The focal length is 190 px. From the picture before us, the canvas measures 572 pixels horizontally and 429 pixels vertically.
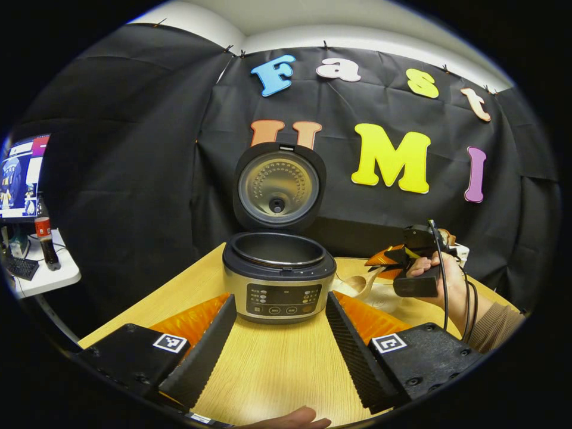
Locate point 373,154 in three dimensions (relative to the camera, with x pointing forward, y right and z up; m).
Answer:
(0.630, 0.330, 0.261)

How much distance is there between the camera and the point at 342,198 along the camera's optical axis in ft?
2.249

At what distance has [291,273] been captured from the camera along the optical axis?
257 mm

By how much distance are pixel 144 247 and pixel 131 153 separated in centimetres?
45.6

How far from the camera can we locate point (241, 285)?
249 millimetres

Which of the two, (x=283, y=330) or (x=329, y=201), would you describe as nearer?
(x=283, y=330)

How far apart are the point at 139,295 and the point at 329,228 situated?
935 millimetres

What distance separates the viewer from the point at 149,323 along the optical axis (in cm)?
19.9

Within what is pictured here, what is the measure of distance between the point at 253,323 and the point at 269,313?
0.201 ft

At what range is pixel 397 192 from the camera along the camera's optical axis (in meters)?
0.625

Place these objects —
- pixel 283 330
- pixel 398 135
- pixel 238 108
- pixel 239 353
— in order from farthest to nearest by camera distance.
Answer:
1. pixel 238 108
2. pixel 398 135
3. pixel 283 330
4. pixel 239 353

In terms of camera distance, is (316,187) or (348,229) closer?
(316,187)

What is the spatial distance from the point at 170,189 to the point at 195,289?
0.556 metres

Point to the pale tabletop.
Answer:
(276, 369)

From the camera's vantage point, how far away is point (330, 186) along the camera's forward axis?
27.24 inches

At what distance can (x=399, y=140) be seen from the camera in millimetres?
582

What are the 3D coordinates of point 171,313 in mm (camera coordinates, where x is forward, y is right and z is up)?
(251, -207, -203)

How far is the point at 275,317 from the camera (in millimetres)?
258
